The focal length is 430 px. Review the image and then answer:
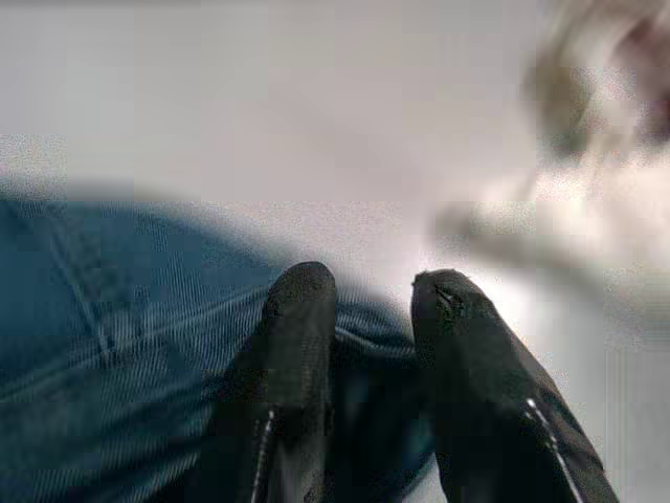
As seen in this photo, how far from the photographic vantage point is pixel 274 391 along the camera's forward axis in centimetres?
6.0

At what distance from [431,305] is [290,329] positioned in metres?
0.027

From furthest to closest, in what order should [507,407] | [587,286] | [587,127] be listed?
1. [587,127]
2. [587,286]
3. [507,407]

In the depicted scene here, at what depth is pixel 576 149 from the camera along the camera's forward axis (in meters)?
0.250

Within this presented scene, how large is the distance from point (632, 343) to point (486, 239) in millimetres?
69

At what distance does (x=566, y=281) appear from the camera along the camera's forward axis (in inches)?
7.22

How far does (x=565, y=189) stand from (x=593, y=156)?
1.73 inches

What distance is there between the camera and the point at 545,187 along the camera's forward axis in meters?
0.221

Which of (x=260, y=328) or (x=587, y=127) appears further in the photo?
(x=587, y=127)

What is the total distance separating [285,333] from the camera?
69mm

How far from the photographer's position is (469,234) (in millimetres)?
200

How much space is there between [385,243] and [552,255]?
75 mm

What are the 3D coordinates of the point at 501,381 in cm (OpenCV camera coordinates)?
(2.3, 1.8, 6.1)

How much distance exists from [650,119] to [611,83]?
1.73 inches

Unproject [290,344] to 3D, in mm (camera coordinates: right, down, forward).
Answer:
(-8, 14, 67)

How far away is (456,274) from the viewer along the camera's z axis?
9.1cm

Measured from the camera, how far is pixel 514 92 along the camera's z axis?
30.5 cm

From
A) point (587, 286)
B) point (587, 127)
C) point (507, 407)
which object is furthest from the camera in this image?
point (587, 127)

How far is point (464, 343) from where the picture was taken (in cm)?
6.7

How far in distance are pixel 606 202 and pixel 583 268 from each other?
0.154ft

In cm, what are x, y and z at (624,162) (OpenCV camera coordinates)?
(15.8, -5.1, 24.1)

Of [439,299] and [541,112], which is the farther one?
[541,112]

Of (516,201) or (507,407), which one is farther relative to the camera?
(516,201)
